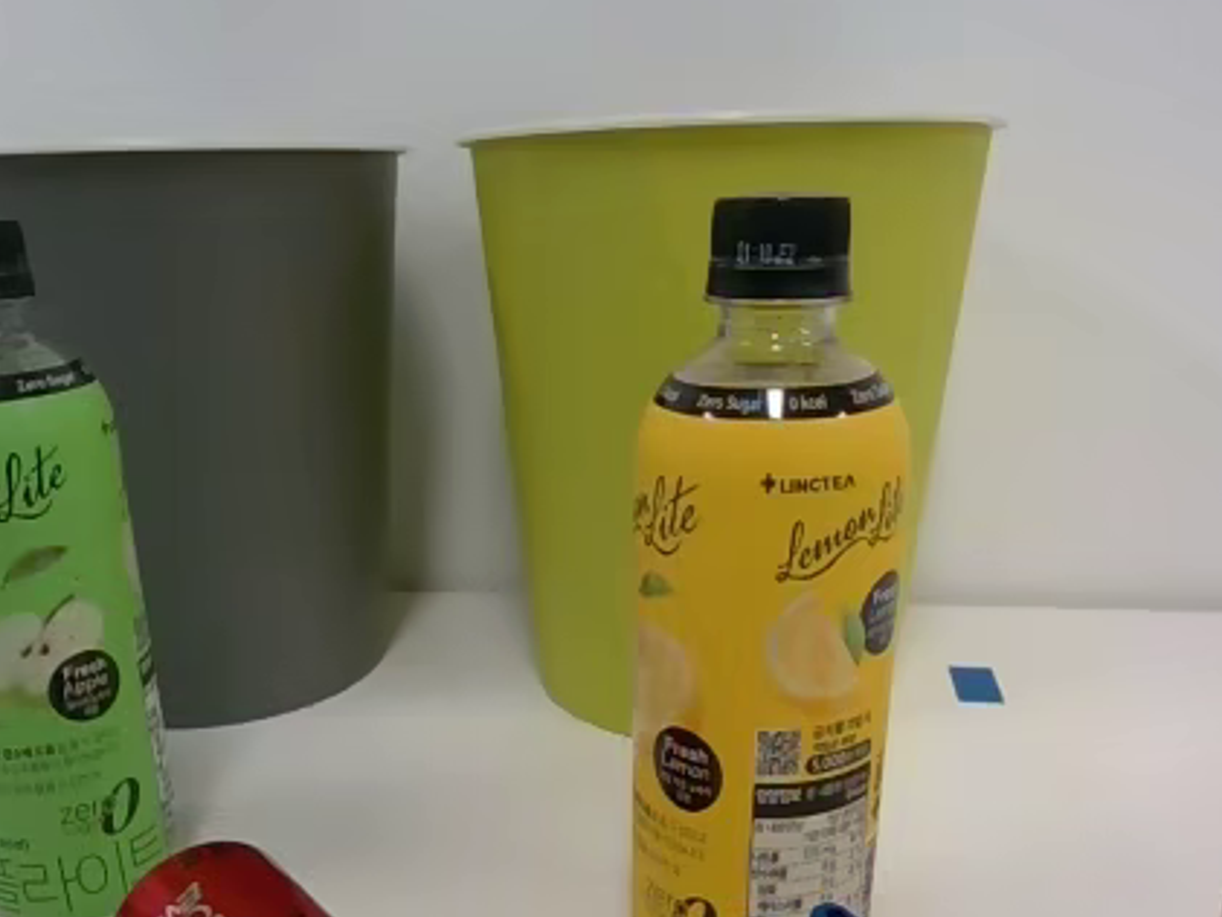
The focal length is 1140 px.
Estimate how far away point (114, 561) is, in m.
0.323
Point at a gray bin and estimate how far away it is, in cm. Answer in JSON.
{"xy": [242, 346], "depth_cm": 42.6}
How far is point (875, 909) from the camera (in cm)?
35.1
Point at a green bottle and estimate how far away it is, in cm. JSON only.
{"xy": [7, 494], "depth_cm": 29.1}
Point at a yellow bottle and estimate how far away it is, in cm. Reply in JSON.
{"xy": [770, 503], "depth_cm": 24.1}
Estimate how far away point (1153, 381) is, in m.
0.548
